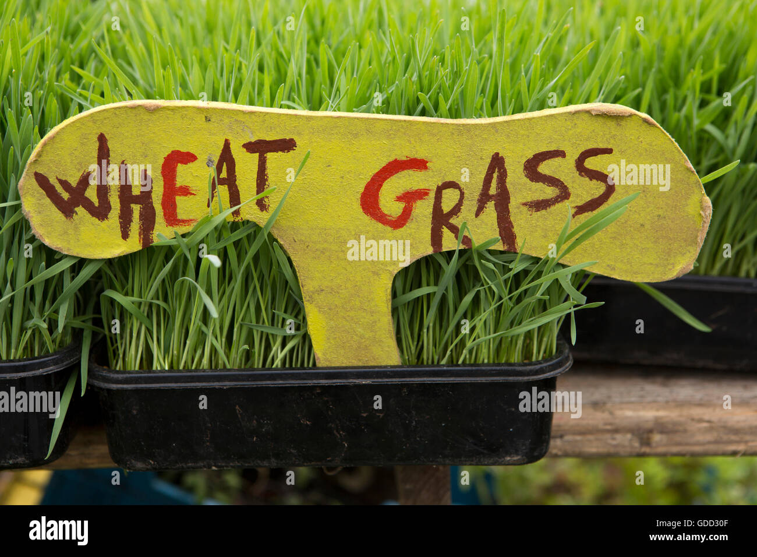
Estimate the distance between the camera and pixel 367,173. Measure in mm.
About 428 mm.
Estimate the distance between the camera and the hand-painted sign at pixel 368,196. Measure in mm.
431 mm.
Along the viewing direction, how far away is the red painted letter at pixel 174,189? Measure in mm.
The camera is 426 mm from the red painted letter at pixel 174,189.
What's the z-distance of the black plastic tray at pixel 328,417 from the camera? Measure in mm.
The camera is 452 mm from the black plastic tray at pixel 328,417.
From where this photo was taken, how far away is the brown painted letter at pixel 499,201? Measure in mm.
I'd say 433 mm.
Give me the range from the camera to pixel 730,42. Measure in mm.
548 mm.
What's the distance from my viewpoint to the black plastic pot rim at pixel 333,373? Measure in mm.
Its depth is about 444 mm.
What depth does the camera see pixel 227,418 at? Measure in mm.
Roughly 449 mm.
